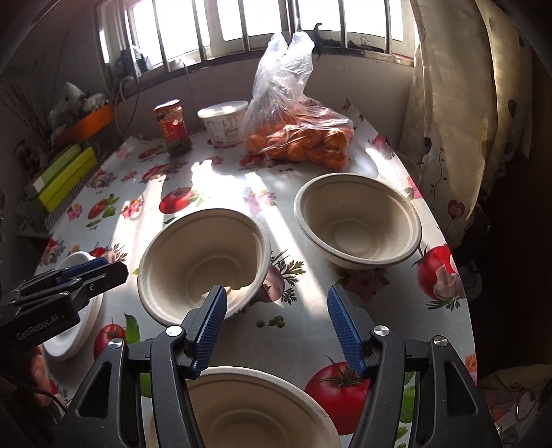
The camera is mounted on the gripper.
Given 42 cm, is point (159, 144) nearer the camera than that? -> No.
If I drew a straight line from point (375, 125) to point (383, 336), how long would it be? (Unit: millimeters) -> ~665 mm.
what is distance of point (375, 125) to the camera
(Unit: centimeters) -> ~54.4 cm.
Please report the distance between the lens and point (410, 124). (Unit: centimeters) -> ~47.9 cm.
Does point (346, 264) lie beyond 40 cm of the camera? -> No.
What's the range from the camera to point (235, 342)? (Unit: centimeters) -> ~17.2 cm.
